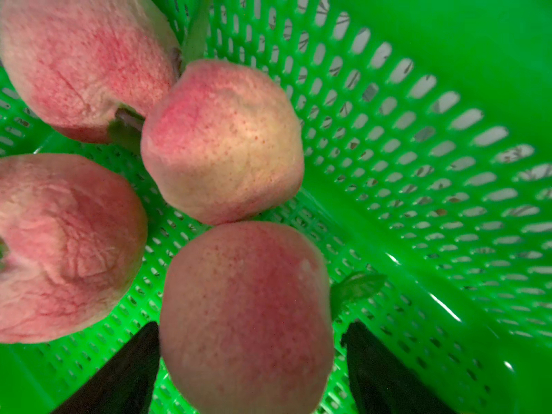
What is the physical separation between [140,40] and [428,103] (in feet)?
0.341

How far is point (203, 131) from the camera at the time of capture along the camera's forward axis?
70 millimetres

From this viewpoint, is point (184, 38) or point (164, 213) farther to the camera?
point (164, 213)

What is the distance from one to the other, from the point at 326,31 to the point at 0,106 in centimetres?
16.9

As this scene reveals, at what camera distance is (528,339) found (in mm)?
127

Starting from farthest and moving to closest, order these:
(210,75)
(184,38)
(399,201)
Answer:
(399,201) > (184,38) > (210,75)

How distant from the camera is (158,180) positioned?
8.3 centimetres

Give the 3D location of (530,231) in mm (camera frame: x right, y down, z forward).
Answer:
(87, 8, 88)

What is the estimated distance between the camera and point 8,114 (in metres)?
0.112

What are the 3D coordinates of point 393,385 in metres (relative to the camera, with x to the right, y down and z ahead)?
(0.032, 0.046, 0.068)

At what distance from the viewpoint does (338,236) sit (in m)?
0.137

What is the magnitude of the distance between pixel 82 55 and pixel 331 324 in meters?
0.124

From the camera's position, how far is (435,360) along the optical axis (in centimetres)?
13.3

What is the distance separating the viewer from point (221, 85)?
70 millimetres

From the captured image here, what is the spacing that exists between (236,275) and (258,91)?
0.055 m

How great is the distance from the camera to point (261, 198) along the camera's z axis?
9.1 cm

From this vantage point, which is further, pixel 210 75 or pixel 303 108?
pixel 303 108
